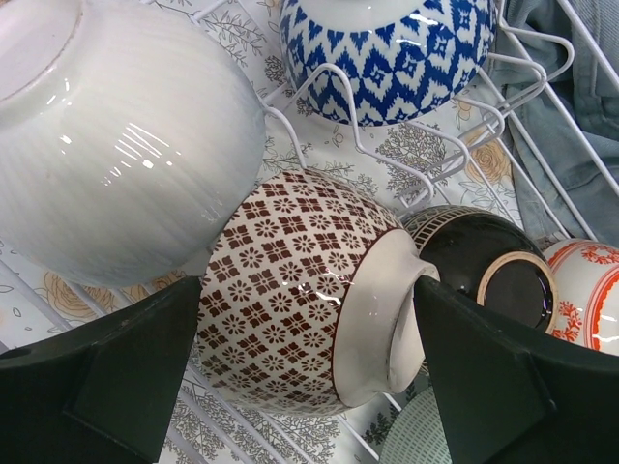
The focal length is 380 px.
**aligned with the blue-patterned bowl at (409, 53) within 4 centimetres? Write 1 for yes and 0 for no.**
0

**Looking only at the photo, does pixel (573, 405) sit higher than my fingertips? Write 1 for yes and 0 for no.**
0

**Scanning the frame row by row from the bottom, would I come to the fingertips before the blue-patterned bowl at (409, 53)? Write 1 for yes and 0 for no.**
1

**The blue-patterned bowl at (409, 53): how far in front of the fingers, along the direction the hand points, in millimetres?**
86 millimetres

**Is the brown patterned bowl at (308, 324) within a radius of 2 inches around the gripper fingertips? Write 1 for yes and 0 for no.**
1

